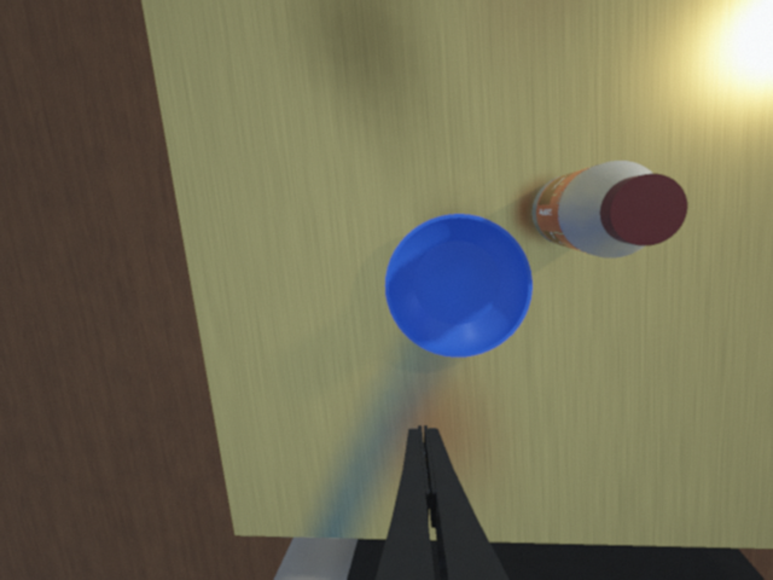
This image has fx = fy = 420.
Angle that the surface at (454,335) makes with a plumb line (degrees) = 48
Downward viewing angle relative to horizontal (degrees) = 77
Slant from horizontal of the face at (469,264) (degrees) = 0
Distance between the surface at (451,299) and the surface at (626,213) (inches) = 6.0
